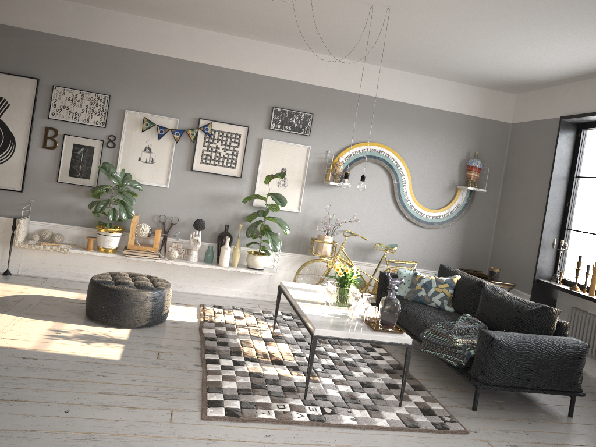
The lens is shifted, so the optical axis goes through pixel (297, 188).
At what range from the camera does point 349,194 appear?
629 cm

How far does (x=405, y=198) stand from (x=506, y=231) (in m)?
1.33

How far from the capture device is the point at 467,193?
6.56 meters

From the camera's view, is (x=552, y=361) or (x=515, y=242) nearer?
(x=552, y=361)

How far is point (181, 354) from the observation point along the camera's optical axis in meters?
4.00

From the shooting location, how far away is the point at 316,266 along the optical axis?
20.5ft

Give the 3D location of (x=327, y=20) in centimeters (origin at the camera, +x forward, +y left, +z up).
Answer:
(484, -28, 157)

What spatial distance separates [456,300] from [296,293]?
1.77 m

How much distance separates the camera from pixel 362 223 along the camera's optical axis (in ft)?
20.8

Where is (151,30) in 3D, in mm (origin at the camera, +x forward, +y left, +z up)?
(5745, 1633, 1760)

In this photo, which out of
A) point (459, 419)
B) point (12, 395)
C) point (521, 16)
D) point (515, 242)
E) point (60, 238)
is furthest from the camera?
point (515, 242)

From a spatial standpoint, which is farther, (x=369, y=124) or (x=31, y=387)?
(x=369, y=124)

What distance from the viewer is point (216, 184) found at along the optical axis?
5.97 metres

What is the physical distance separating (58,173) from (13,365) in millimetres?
2704

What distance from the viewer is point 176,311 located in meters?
5.13

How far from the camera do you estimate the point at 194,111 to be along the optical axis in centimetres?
588

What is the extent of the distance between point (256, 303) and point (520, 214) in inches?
131

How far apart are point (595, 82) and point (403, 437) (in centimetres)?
418

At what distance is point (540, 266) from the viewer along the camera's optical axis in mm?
5742

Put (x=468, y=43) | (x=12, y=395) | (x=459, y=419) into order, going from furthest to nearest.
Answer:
(x=468, y=43) → (x=459, y=419) → (x=12, y=395)

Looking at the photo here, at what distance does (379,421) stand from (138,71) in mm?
4356

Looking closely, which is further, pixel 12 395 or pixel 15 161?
pixel 15 161

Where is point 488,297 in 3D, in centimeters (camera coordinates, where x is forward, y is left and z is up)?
(470, -174, -99)
